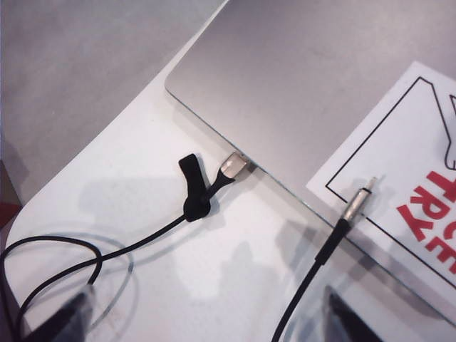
left/right shift for the silvery plug at (234, 167):
0.8cm to the right.
